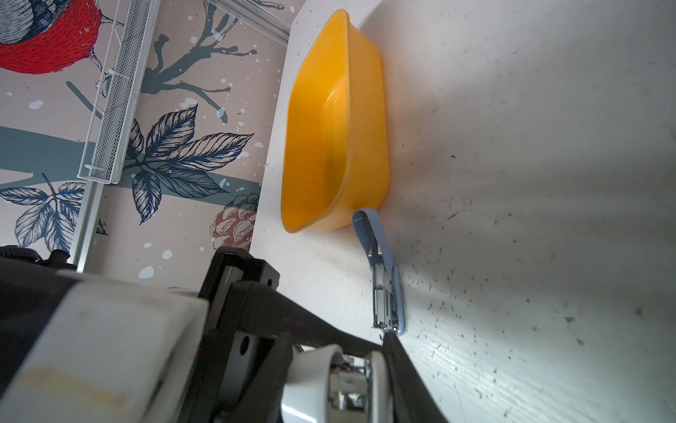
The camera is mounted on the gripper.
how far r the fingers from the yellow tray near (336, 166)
approx 277 mm
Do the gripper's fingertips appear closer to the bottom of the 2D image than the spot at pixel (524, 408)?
no
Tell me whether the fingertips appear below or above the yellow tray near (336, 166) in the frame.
below
